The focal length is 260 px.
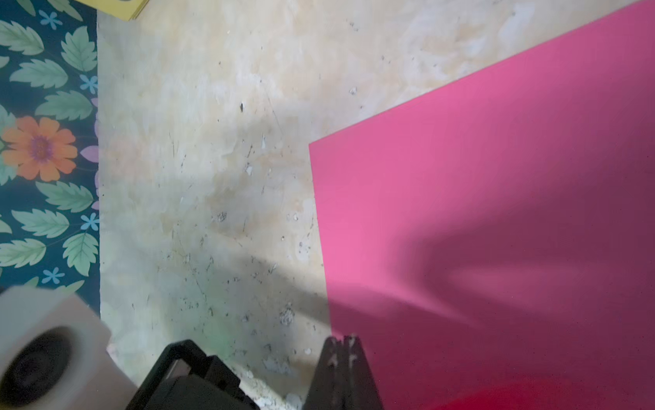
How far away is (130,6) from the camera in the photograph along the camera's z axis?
1.049ft

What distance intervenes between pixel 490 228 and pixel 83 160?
693 mm

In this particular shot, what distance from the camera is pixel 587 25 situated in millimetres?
81

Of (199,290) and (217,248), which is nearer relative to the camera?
(217,248)

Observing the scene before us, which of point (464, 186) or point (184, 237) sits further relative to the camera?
point (184, 237)

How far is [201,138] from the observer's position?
0.25 meters

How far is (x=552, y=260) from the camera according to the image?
3.46 inches

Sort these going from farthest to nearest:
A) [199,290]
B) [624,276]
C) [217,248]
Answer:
[199,290], [217,248], [624,276]

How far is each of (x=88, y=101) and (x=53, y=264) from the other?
294 mm

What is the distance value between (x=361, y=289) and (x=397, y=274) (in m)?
0.02

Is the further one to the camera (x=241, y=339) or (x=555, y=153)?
(x=241, y=339)

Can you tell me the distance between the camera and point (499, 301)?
0.10 meters

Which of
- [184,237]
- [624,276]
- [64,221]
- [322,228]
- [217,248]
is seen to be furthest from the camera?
[64,221]

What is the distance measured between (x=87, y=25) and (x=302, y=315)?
0.68m

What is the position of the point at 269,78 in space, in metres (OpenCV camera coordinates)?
(-0.040, -0.082, 0.183)

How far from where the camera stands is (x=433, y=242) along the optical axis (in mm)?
113

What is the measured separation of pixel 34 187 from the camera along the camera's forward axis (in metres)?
0.48

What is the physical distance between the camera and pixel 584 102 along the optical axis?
8.2 cm

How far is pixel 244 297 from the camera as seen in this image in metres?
0.21

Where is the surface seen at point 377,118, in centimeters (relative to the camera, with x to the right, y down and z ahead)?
(2.5, -4.0, 12.9)

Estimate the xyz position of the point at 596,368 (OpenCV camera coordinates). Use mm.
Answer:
(86, 49, 82)

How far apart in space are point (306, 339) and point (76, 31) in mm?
688

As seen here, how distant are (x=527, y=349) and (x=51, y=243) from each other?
708 millimetres
